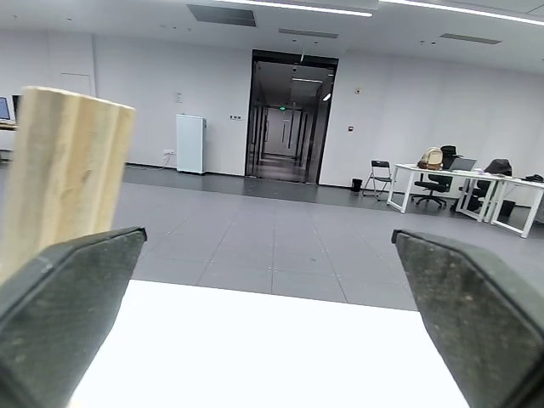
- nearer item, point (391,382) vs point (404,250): point (404,250)
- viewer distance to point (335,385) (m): 0.233
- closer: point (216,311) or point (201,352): point (201,352)
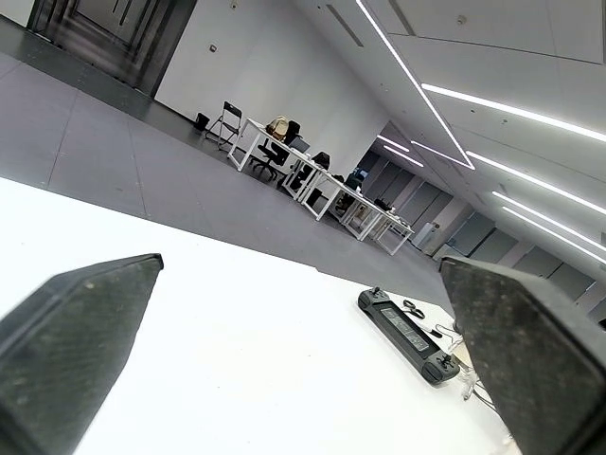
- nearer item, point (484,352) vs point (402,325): point (484,352)
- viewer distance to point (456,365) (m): 0.530
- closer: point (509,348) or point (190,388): point (509,348)
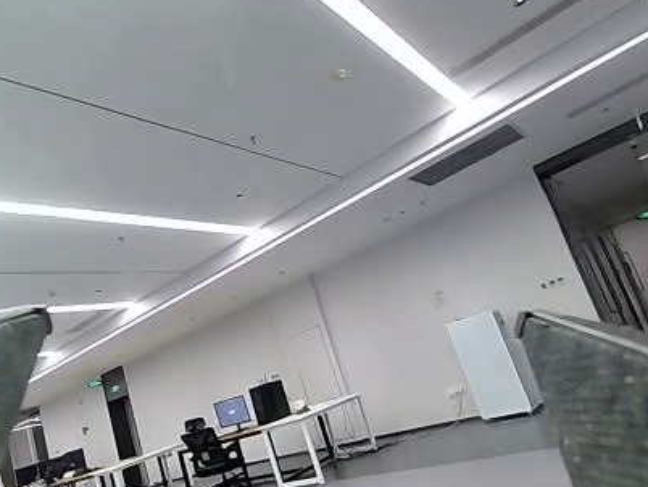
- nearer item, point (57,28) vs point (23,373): point (23,373)
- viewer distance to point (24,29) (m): 1.960
